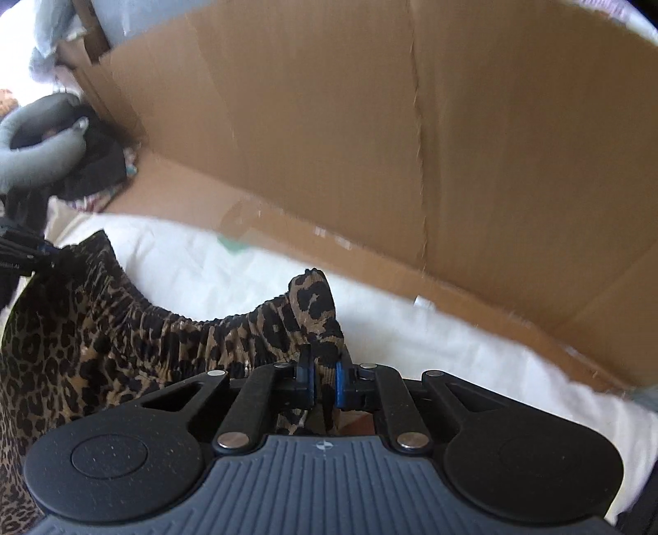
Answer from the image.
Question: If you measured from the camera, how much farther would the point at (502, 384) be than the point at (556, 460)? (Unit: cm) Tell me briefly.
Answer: Looks like 12.1 cm.

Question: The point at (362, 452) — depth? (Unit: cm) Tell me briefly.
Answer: Its depth is about 5.4 cm.

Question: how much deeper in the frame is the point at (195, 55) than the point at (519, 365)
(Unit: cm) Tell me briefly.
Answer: 3.4 cm farther.

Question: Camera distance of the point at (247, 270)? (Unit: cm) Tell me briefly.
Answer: It's about 25.7 cm away.

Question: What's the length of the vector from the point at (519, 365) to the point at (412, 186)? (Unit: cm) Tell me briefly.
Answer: About 13.3 cm apart.

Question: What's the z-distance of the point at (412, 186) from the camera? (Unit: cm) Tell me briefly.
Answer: Maybe 16.3 cm.

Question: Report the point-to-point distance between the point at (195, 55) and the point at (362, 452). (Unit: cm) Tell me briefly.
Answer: I'd say 29.9 cm.

